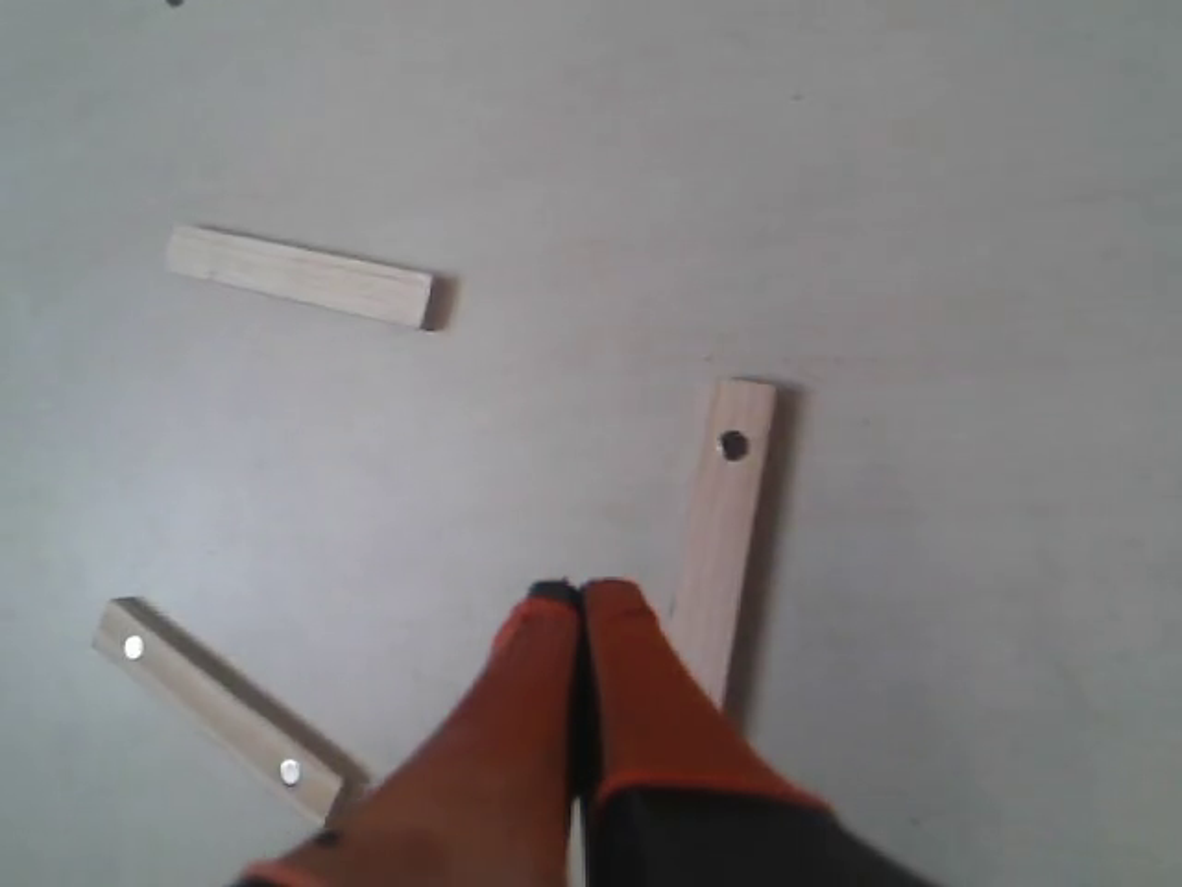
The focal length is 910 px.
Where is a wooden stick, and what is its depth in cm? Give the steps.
Pixel: (704, 618)
Edges: (688, 535), (748, 545)
Size in pixels = sqrt((748 - 688)^2 + (545 - 535)^2) = 61 px
Real size ≈ 1.7 cm
Depth = focal length * real size / size in pixels = 910 * 1.7 / 61 = 25.4 cm
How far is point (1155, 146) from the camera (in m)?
0.22
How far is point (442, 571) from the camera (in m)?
0.28
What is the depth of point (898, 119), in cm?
24.8
